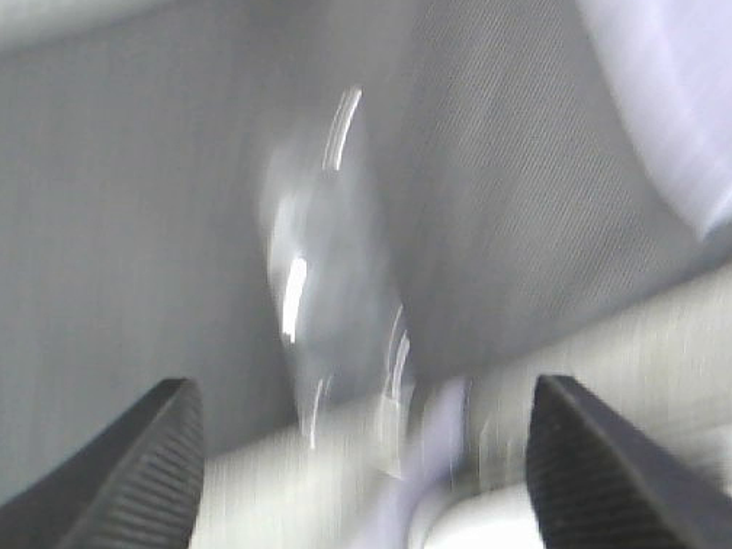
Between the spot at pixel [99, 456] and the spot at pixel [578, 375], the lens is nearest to the spot at pixel [99, 456].
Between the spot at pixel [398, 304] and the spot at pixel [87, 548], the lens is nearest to the spot at pixel [87, 548].
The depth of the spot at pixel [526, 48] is 35.2 cm.
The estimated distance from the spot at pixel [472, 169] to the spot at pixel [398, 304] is 7.4 cm.
